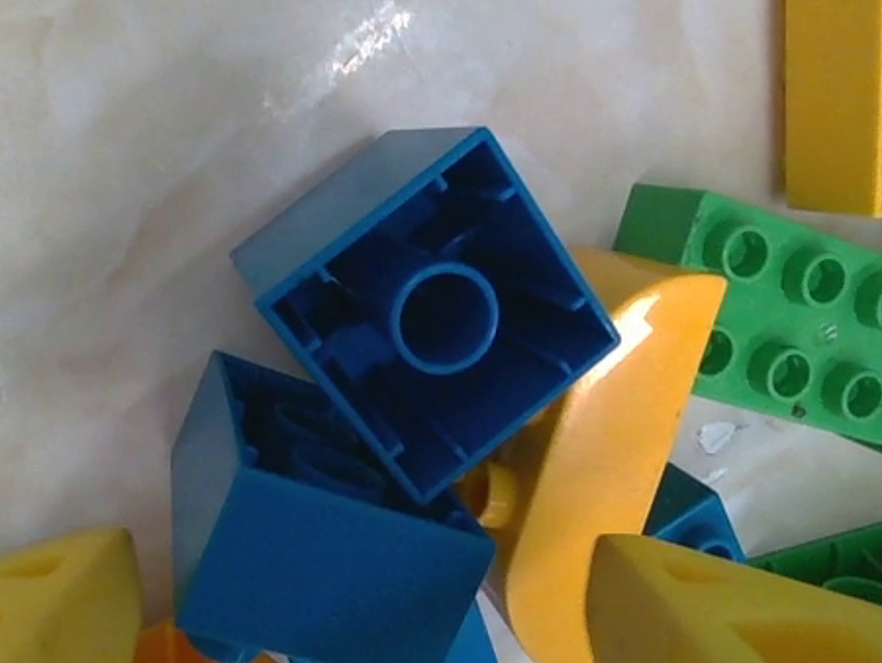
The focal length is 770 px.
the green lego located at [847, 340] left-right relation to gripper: right
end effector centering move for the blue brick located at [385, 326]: right 0.2 cm, up 2.9 cm
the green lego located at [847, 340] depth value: 12.9 cm
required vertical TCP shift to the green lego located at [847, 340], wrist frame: up 0.7 cm
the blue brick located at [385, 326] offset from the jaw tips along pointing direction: 0.9 cm
